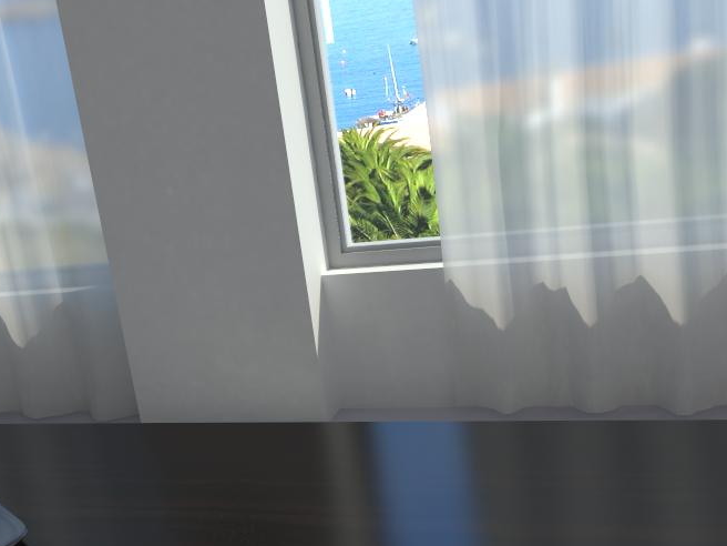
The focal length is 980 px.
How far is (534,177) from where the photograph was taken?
313 cm

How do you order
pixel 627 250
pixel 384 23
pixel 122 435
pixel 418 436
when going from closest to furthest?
pixel 418 436 → pixel 122 435 → pixel 627 250 → pixel 384 23

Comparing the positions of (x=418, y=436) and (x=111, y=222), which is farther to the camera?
(x=111, y=222)

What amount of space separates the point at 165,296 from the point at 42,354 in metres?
0.67

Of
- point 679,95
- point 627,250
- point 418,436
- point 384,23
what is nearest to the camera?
point 418,436

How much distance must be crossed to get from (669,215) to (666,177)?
115 mm

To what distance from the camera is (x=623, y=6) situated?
294 centimetres

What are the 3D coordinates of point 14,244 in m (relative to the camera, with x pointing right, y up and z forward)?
(-1.33, 0.11, 3.68)

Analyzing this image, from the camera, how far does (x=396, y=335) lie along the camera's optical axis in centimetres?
343

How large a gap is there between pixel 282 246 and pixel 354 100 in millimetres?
562

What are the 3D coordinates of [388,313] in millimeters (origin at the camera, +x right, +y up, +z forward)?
(85, -141, 3418)

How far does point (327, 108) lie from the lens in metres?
3.42

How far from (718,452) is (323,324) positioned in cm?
260

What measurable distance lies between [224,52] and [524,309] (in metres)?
1.27

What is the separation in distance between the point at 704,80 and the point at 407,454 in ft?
7.41

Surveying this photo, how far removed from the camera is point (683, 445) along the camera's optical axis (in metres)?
0.91

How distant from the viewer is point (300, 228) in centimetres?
329

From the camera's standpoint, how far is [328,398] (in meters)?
3.45

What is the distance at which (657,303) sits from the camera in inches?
122

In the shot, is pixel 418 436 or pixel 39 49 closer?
pixel 418 436

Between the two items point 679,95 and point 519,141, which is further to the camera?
point 519,141

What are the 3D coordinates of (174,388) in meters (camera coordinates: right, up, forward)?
(-0.70, -0.43, 3.57)

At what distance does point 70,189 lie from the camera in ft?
11.6
